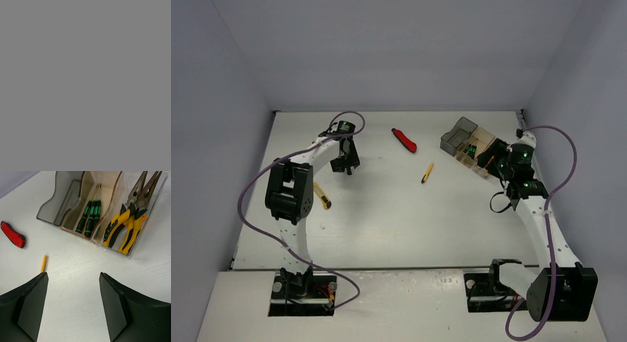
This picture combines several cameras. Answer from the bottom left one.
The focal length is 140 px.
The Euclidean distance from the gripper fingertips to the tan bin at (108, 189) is 288 millimeters.
